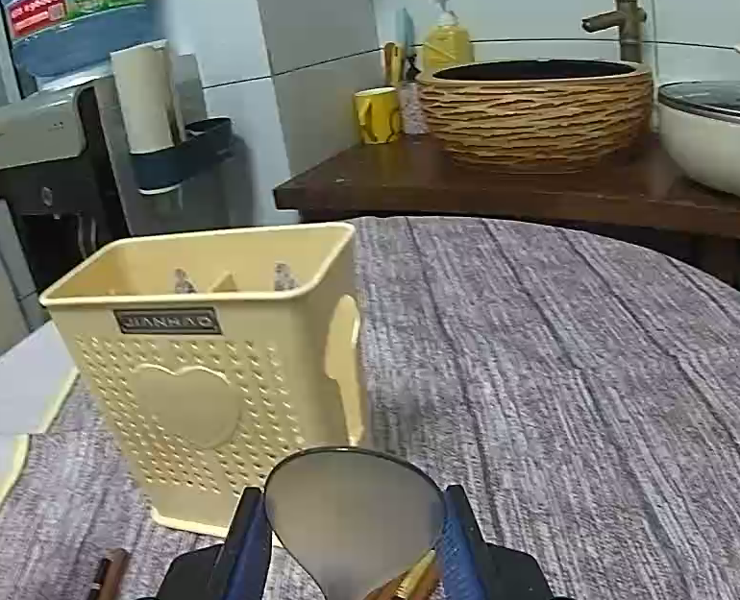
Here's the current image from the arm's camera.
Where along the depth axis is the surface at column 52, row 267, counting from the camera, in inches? 39.8 inches.
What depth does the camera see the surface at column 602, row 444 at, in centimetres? 32.7 centimetres.
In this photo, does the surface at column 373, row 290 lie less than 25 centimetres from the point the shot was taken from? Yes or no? No.
